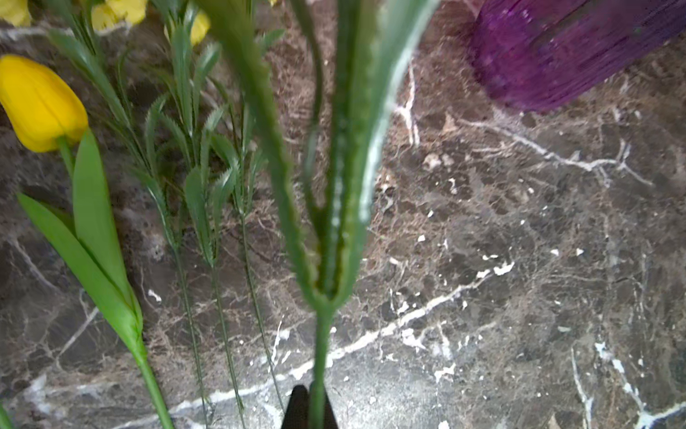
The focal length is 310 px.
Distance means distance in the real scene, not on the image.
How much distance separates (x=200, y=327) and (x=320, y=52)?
199mm

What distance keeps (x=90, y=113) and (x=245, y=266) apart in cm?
12.0

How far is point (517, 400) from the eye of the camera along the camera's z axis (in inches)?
10.27

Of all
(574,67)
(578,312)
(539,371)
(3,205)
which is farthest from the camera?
(578,312)

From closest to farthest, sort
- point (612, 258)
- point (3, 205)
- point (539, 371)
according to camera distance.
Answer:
point (3, 205), point (539, 371), point (612, 258)

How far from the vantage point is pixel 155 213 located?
182mm

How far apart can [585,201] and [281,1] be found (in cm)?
31.4

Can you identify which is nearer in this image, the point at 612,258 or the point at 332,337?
the point at 332,337

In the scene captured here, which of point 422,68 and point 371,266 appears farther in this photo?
point 422,68

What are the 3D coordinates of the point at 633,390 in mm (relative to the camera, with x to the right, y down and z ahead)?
(256, 148, 306)

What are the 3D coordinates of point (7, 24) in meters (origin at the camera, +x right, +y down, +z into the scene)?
(-0.201, -0.106, 0.166)

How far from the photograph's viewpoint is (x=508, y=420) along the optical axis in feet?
0.838

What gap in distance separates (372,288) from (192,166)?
144 millimetres

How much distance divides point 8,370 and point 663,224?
543 mm

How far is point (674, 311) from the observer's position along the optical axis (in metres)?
0.338

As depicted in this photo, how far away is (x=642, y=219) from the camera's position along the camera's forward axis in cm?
34.1

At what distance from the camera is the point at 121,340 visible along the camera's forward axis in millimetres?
167

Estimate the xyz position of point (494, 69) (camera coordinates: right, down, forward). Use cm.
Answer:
(11.9, -10.9, 27.0)

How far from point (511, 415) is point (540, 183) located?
0.184 metres

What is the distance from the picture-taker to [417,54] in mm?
271

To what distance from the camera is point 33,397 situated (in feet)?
0.485

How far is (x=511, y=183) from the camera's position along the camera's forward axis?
28.8cm
